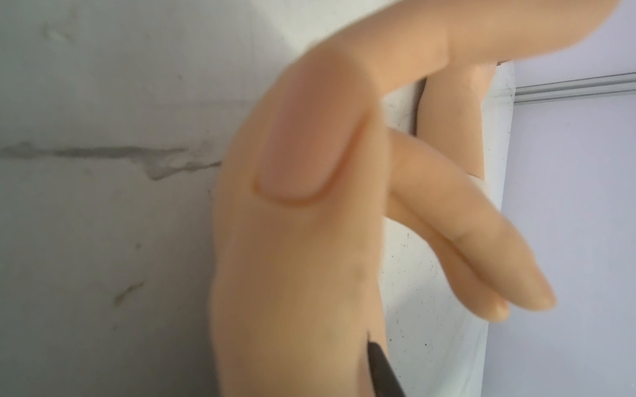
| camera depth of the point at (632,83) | 59cm |
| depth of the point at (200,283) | 8cm |
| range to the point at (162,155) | 7cm |
